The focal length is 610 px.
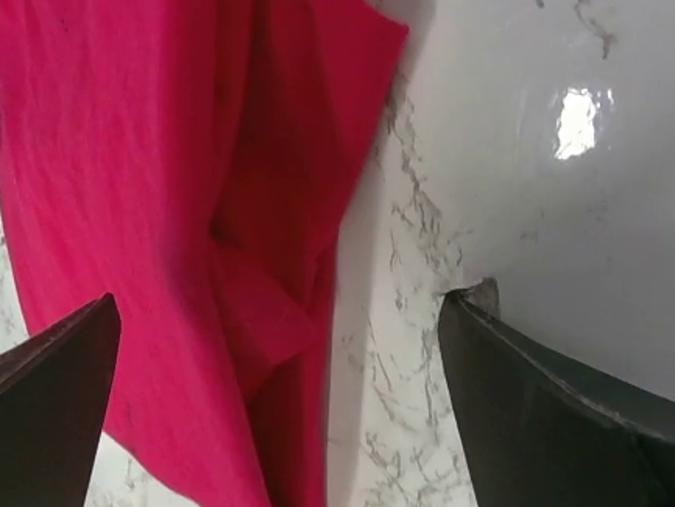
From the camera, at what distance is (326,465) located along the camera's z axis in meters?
0.207

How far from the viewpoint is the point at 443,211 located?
0.491 feet

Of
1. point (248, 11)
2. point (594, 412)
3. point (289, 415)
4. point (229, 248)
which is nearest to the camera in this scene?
point (594, 412)

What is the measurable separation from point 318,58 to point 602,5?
0.062 meters

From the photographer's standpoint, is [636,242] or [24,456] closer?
[24,456]

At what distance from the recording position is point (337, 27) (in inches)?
5.54

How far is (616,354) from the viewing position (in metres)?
0.131

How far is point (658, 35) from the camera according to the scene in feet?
0.362

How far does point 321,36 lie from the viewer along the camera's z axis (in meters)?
0.143

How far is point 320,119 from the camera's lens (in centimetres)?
15.2

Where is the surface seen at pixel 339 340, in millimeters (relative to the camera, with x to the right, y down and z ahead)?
(0, 26, 187)

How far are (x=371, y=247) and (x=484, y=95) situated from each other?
0.052 metres

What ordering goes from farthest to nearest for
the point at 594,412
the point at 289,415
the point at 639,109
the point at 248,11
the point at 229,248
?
1. the point at 289,415
2. the point at 229,248
3. the point at 248,11
4. the point at 639,109
5. the point at 594,412

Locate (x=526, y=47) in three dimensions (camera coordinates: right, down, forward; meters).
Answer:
(0.038, -0.042, 0.126)

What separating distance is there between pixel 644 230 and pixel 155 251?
0.112 m

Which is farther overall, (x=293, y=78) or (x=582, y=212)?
(x=293, y=78)

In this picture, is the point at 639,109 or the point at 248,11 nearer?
the point at 639,109

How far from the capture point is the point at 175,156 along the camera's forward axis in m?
0.139

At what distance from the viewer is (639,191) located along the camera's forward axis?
0.392 feet

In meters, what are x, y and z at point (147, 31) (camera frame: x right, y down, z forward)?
(-0.044, -0.051, 0.135)

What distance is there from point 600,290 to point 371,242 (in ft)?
0.196

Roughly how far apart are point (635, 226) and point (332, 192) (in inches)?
2.78

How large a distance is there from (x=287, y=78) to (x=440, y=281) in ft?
0.208
